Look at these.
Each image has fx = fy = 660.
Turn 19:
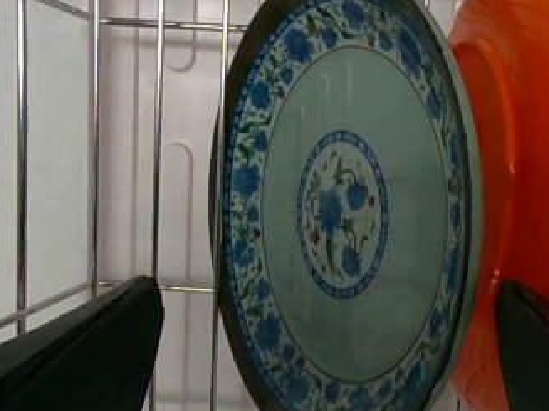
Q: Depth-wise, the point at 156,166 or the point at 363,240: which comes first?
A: point at 363,240
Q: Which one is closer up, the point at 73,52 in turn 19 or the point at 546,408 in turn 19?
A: point at 546,408 in turn 19
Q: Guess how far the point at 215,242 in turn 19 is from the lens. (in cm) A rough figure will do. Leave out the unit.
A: 26
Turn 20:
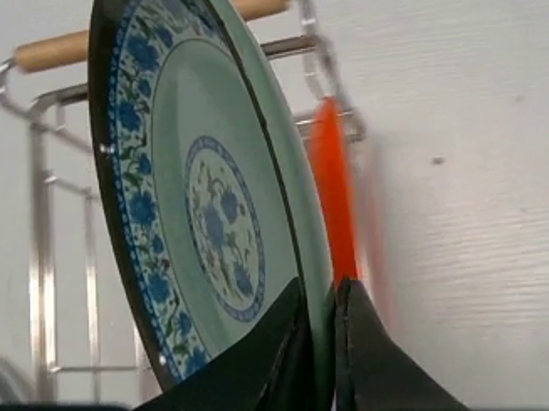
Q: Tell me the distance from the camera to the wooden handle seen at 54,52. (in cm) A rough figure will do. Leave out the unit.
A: 34
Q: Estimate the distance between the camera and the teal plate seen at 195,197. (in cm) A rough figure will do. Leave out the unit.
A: 22
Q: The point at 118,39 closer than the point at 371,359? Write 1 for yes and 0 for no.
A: 0
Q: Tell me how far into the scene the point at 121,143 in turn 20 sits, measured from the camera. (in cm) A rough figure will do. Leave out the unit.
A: 23
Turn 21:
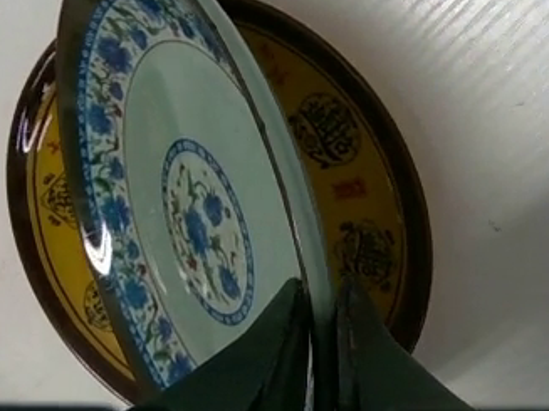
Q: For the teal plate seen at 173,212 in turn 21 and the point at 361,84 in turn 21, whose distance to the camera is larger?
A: teal plate seen at 173,212 in turn 21
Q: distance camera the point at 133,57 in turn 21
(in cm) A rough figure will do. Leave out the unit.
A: 20
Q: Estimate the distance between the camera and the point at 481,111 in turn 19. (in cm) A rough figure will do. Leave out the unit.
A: 17
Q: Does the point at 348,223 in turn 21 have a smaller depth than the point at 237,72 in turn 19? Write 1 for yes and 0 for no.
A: 1
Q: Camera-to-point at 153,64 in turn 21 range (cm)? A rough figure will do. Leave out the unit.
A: 19
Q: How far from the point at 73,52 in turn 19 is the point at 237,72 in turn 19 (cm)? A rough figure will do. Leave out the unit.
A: 11
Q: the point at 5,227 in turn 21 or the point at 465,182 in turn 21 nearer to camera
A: point at 465,182 in turn 21
